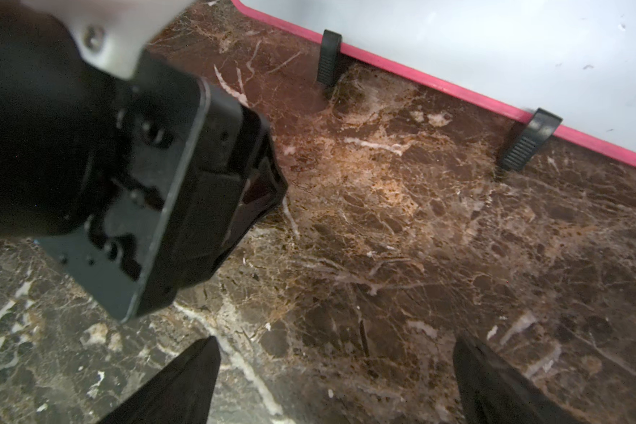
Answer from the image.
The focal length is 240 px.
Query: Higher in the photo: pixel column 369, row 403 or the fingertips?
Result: the fingertips
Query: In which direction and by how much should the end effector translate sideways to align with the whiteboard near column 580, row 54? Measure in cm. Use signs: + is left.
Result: -12.5
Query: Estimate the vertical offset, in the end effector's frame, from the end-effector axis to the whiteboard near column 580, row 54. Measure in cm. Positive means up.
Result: 10.0
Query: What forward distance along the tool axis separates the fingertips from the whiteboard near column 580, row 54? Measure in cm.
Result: 8.3
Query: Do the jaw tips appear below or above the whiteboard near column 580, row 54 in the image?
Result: below
